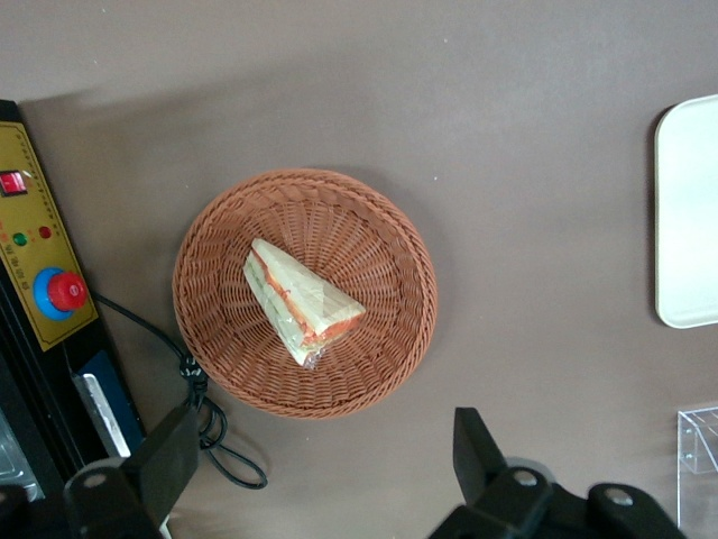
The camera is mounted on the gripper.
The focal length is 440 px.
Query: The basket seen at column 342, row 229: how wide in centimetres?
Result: The span of the basket seen at column 342, row 229 from edge to edge is 29.1 cm.
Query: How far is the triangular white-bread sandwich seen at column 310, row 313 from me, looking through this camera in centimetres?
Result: The triangular white-bread sandwich seen at column 310, row 313 is at a depth of 42.0 cm.
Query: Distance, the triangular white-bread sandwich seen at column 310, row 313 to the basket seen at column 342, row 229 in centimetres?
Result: As the crow flies, the triangular white-bread sandwich seen at column 310, row 313 to the basket seen at column 342, row 229 is 12.3 cm.
